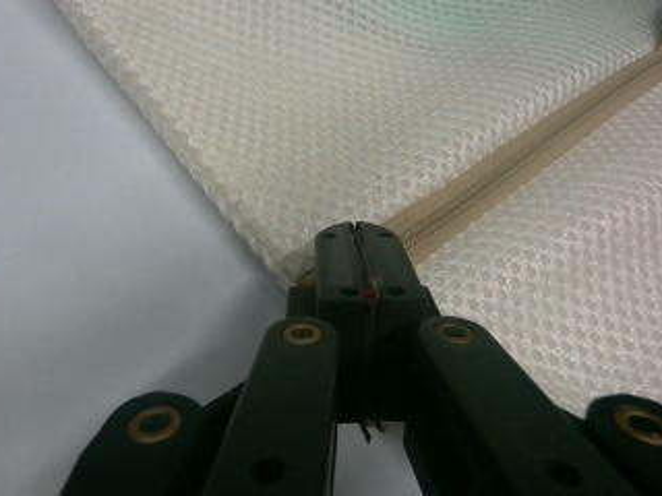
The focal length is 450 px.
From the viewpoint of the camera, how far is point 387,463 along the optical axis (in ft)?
0.283

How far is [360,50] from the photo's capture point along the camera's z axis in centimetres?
14.9

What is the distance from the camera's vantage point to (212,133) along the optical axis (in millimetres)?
110

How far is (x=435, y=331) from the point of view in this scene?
7.1 cm

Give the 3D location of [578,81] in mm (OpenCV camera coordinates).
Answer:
(84, -57, 156)

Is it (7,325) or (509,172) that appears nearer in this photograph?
(7,325)

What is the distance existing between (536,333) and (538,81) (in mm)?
90

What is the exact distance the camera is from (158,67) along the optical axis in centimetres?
12.7

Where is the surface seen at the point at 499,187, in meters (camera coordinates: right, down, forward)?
(0.046, -0.017, 0.125)

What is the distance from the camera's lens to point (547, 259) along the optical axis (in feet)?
0.359

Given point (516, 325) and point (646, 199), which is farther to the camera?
point (646, 199)

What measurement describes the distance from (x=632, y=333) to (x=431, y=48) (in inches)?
4.30

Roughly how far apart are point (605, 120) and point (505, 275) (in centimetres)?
8.7

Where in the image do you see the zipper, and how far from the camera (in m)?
(503, 164), 0.130 m

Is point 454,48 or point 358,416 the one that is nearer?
point 358,416

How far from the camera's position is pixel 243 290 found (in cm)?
10.2

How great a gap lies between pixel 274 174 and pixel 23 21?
4.11 inches

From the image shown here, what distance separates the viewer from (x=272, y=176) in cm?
10.9
